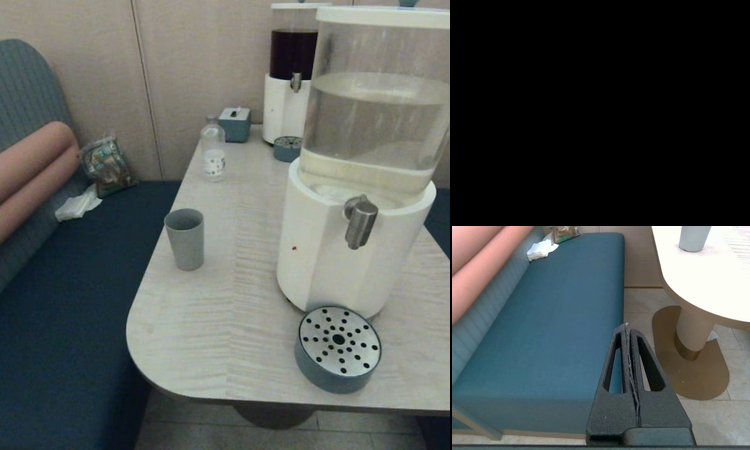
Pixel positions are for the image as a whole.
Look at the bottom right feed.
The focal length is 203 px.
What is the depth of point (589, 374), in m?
0.577
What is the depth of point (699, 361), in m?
1.135
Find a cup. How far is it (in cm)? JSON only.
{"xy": [694, 238], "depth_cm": 46.8}
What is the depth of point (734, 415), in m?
0.962
